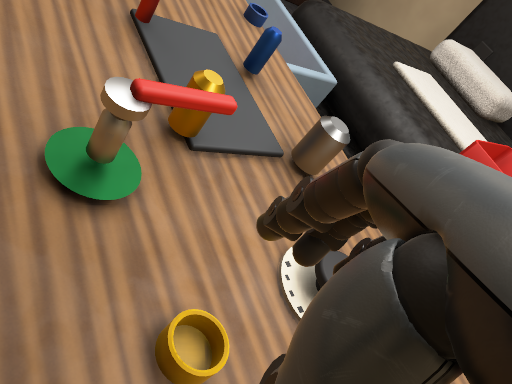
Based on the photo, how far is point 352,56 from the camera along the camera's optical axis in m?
2.008

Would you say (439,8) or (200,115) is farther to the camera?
(439,8)

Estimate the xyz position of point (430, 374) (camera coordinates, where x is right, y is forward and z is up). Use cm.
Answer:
(3.3, 8.1, -3.4)

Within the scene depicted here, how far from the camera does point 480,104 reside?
243.5cm

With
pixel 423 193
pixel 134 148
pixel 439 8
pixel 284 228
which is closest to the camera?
pixel 423 193

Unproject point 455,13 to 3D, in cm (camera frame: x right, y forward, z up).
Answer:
(159.8, 347.0, 143.0)

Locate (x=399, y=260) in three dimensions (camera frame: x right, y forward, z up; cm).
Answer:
(2.9, 8.6, -1.4)

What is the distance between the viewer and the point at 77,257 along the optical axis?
0.316 metres

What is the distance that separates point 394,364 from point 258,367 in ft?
0.931

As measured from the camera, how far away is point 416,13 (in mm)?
3717

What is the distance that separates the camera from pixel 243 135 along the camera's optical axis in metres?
0.519

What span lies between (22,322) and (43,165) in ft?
0.435

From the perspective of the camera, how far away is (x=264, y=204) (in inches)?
18.73

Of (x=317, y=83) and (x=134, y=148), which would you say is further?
(x=317, y=83)

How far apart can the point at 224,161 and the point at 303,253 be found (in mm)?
285

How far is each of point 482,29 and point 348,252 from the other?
2.998 metres

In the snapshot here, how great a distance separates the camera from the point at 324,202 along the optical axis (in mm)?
157

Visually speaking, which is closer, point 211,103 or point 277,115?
point 211,103

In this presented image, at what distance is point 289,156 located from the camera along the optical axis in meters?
0.567

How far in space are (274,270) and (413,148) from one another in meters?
0.318

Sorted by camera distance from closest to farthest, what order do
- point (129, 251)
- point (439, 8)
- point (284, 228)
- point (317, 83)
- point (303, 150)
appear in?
point (284, 228)
point (129, 251)
point (303, 150)
point (317, 83)
point (439, 8)

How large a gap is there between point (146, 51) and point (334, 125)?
246mm

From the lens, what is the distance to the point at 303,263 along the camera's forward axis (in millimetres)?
215
